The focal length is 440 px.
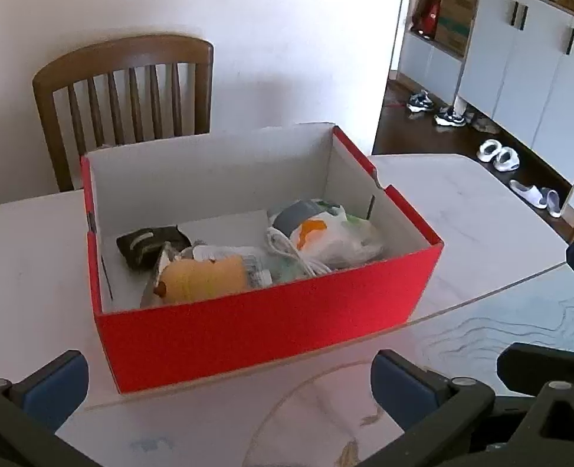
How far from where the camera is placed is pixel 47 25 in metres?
0.863

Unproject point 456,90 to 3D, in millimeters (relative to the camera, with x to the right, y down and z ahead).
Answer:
(1091, -898, 2558)

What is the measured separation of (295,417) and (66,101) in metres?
0.920

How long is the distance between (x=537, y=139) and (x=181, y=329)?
235.3 cm

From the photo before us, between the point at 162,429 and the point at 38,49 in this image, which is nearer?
the point at 162,429

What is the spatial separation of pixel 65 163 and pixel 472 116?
242.3 cm

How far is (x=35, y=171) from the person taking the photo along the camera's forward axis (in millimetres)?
1088

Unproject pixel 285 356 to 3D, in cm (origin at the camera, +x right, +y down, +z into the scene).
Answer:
(0.0, 10.7, 37.5)

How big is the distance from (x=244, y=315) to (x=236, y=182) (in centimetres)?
21.6

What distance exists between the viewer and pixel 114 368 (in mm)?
298

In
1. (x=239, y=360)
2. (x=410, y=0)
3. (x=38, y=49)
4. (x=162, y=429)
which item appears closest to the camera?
(x=162, y=429)

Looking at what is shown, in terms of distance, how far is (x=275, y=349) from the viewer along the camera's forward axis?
358mm

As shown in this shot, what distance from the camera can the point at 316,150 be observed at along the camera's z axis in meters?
0.500

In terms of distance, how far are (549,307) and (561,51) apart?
1.956m

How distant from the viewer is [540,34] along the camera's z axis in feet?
6.073

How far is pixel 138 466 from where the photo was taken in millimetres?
283

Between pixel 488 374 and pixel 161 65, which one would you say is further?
pixel 161 65

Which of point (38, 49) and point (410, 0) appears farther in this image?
point (410, 0)

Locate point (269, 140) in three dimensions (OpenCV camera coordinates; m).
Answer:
(-0.017, -0.100, 0.469)

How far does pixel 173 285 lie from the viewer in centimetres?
34.0

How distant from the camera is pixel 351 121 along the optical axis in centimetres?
142.6

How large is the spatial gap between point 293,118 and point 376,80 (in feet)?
1.010

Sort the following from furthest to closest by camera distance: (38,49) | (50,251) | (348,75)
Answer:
(348,75), (38,49), (50,251)
